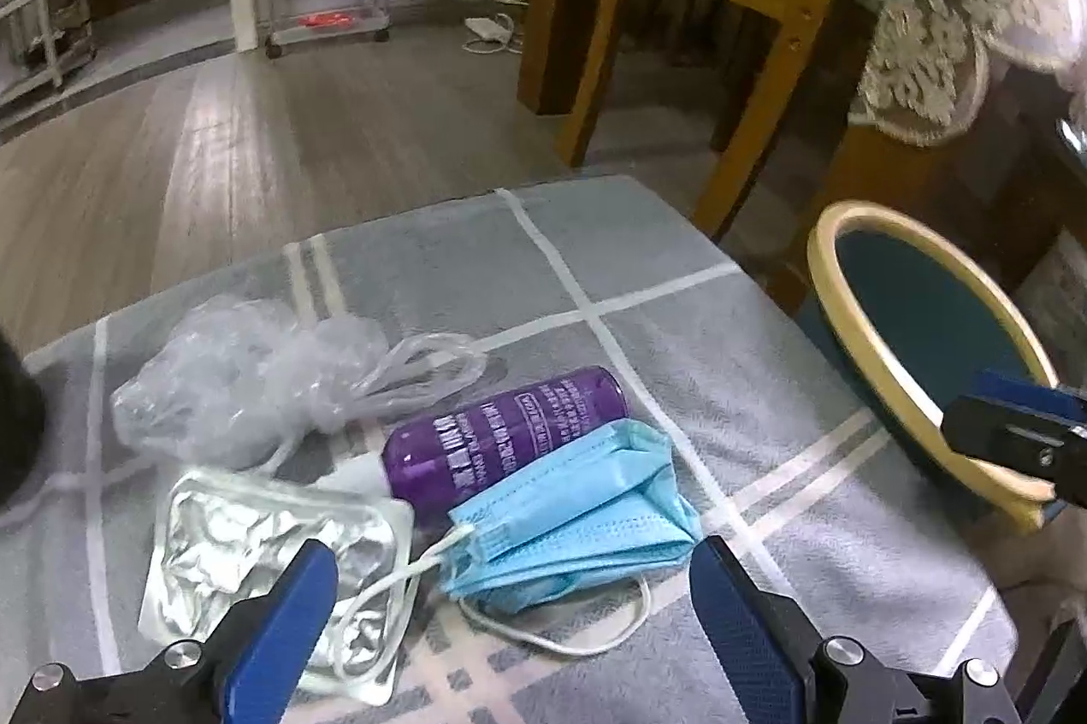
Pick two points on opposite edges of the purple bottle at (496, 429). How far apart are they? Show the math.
Physical size ≈ 8.9 cm
Opposite edges: (390, 487), (606, 371)
Size in pixels = √((606 − 390)² + (487 − 371)²) = 245 px
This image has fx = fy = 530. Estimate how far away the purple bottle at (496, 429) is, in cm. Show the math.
Depth = focal length × physical size ÷ size in pixels = 530 × 8.9 ÷ 245 = 19.3 cm
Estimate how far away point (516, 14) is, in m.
1.251
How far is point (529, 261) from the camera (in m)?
0.269
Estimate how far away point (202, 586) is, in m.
0.142
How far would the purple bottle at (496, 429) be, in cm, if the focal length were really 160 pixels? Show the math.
Depth = focal length × physical size ÷ size in pixels = 160 × 8.9 ÷ 245 = 5.8 cm
